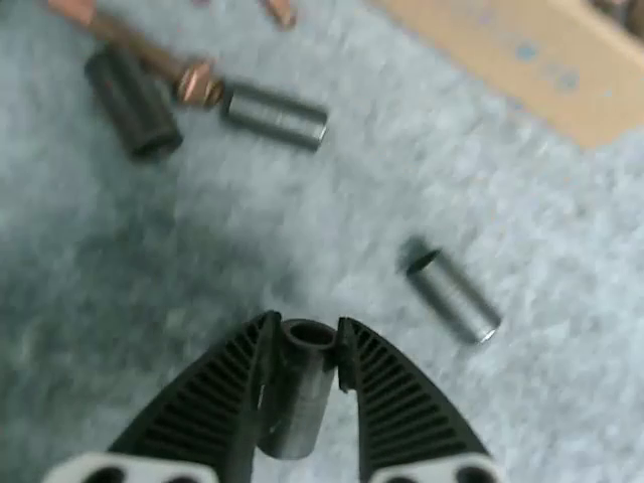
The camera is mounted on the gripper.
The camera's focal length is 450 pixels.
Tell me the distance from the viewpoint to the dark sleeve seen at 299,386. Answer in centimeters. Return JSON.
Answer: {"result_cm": 11.8}
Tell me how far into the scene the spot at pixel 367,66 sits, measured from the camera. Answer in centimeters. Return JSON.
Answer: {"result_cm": 19.4}
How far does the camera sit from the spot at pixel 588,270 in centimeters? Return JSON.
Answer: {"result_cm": 20.1}
